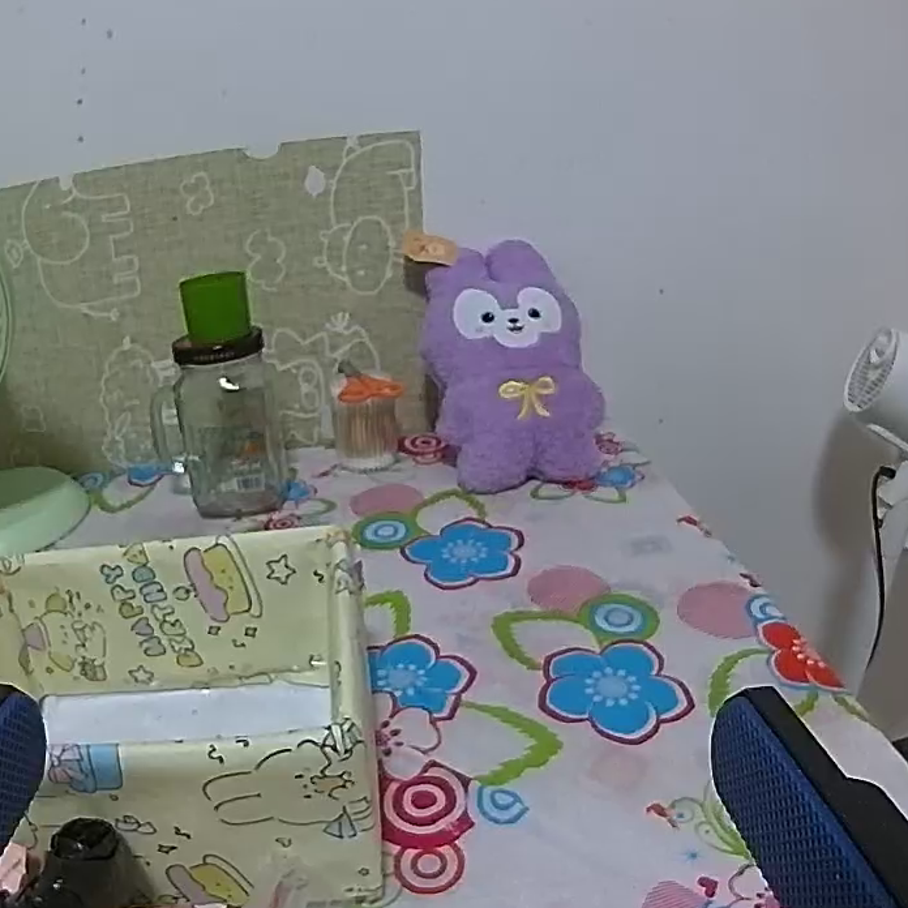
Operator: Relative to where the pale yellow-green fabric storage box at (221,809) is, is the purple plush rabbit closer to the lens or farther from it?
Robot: Farther
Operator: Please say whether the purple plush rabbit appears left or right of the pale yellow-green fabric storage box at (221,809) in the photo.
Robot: Right
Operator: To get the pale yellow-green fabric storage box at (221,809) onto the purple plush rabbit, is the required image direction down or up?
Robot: Up
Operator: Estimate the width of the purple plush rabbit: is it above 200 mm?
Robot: No
